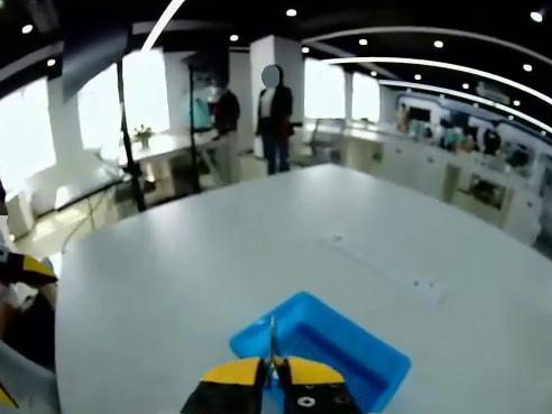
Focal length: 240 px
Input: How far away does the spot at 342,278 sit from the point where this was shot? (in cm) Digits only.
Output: 39.6
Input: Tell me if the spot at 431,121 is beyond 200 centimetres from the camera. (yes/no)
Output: Yes.
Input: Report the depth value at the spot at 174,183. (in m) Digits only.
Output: 2.450
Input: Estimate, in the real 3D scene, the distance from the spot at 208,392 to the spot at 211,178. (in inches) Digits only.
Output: 94.2
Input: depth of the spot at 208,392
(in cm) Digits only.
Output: 5.9
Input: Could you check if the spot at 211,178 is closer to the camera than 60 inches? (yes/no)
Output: No.
